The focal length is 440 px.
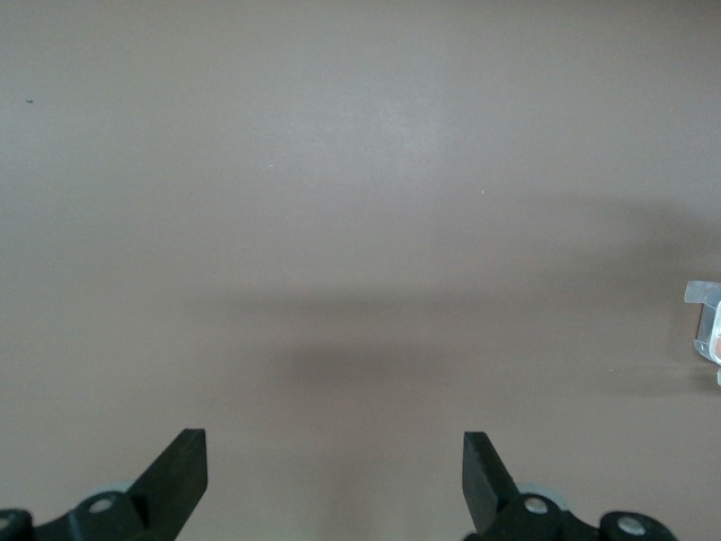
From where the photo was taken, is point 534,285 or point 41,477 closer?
point 534,285

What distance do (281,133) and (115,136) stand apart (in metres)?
0.22

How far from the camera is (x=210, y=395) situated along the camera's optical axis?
24.18 inches

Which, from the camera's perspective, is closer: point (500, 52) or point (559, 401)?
point (500, 52)

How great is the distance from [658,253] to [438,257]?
0.967 ft

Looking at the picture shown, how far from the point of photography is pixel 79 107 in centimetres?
55.6

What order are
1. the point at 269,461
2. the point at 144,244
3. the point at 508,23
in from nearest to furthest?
the point at 508,23, the point at 144,244, the point at 269,461

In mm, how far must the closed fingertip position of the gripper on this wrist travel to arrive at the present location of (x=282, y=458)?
517

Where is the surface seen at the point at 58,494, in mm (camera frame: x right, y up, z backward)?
(-451, -323, -638)

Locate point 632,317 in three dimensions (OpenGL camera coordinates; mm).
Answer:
(368, -57, -593)

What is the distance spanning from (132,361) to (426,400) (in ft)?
1.36

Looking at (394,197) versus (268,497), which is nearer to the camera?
(394,197)

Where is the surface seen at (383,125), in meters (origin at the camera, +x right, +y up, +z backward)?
(0.025, 0.191, -0.557)

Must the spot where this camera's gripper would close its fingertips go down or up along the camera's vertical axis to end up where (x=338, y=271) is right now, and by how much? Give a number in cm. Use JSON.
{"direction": "up", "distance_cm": 6.8}

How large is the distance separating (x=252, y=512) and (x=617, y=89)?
76.7 centimetres

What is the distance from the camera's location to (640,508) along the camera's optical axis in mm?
636

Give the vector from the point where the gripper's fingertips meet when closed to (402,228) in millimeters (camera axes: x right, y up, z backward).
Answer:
(61, 124, -412)

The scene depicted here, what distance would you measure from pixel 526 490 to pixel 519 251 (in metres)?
0.35

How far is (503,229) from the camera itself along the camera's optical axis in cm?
57.6

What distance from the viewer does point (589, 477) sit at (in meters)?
0.63

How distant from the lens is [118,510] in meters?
0.10

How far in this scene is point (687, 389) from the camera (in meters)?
0.61

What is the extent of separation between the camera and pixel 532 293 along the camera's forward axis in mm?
589

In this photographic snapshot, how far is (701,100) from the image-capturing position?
549 millimetres

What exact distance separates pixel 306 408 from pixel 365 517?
0.629 ft

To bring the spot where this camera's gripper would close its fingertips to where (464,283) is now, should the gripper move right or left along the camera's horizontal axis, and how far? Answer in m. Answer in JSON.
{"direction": "right", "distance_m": 0.146}

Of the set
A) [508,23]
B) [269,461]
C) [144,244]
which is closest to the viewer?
[508,23]
